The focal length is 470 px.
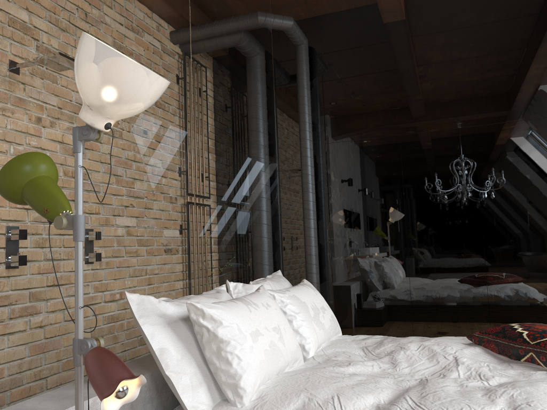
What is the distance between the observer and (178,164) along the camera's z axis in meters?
2.55

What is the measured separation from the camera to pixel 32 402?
5.02 feet

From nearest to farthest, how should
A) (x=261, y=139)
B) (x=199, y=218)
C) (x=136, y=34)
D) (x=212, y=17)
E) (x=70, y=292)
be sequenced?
(x=70, y=292)
(x=136, y=34)
(x=199, y=218)
(x=212, y=17)
(x=261, y=139)

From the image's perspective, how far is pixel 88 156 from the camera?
1.91m

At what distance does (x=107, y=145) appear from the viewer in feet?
6.61

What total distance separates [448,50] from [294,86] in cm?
154

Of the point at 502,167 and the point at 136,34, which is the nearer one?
the point at 136,34

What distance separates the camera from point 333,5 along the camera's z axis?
4.75m

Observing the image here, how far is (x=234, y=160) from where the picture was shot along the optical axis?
127 inches

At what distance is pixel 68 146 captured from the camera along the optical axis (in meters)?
1.81

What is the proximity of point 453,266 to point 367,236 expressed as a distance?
828 mm

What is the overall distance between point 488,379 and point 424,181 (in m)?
2.72

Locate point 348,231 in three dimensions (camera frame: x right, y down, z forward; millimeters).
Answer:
(737, 262, 4685)

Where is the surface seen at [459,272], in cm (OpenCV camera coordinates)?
(169, 61, 430)

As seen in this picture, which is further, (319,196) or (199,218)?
(319,196)

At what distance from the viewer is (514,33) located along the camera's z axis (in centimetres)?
428

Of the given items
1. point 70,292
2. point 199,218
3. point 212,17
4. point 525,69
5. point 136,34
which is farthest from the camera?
point 525,69

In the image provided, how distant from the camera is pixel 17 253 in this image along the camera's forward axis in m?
1.56

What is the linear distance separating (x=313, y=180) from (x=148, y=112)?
2534 millimetres

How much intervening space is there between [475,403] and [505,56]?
3.65 meters

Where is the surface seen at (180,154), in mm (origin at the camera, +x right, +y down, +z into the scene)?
(-504, -277, 2574)

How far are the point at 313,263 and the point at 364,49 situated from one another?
7.21 ft

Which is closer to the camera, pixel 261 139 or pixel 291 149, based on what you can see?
pixel 261 139
